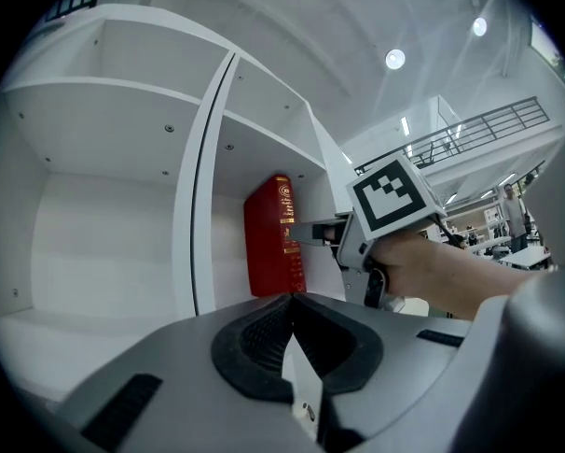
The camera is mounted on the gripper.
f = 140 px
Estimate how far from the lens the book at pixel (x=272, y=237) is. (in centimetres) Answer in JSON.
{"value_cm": 29.1}
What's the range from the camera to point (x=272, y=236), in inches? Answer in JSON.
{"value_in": 11.5}
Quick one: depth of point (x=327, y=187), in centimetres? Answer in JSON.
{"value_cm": 31.9}
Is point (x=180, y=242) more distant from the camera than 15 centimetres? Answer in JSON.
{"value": false}
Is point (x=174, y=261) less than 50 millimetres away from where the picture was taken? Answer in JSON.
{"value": false}
